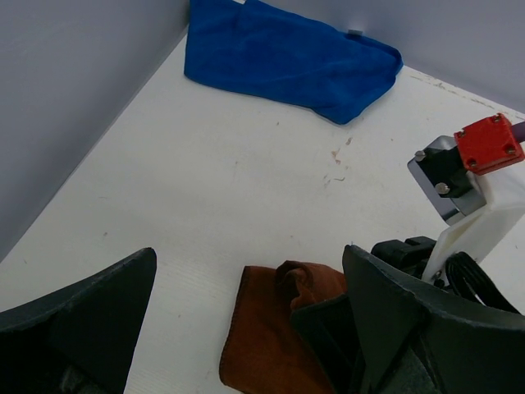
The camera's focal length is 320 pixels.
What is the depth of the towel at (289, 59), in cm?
51.2
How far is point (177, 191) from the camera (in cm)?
40.6
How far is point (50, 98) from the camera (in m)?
0.37
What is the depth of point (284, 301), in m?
0.36
